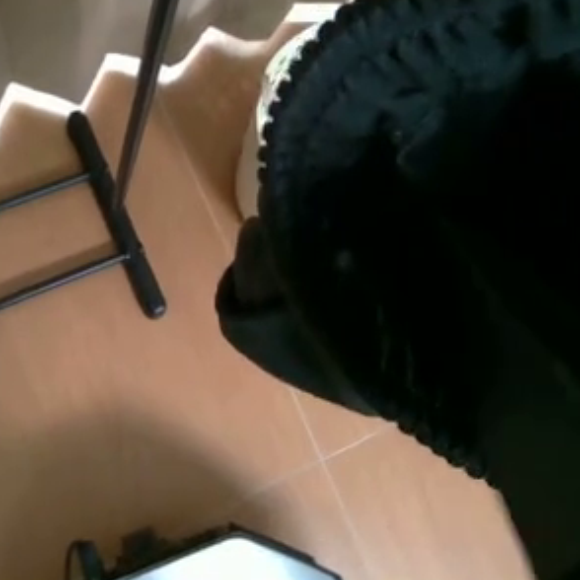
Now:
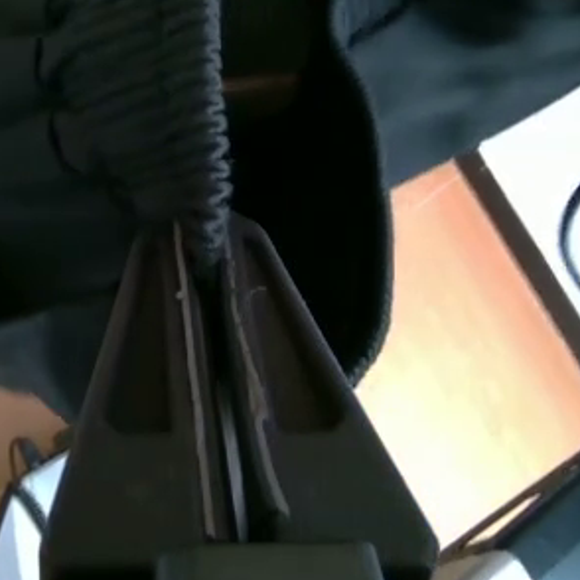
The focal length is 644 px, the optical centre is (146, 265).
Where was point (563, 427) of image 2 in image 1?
out of view
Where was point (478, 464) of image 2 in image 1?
out of view
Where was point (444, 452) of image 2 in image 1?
out of view
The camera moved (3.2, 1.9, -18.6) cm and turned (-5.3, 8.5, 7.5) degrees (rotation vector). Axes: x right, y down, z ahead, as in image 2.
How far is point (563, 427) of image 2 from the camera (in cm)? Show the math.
Same point in image 1: out of view, so can't triangulate
Depth by eye ~ 147.0 cm
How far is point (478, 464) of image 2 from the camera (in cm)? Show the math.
Same point in image 1: out of view, so can't triangulate
Depth by eye ~ 140.7 cm
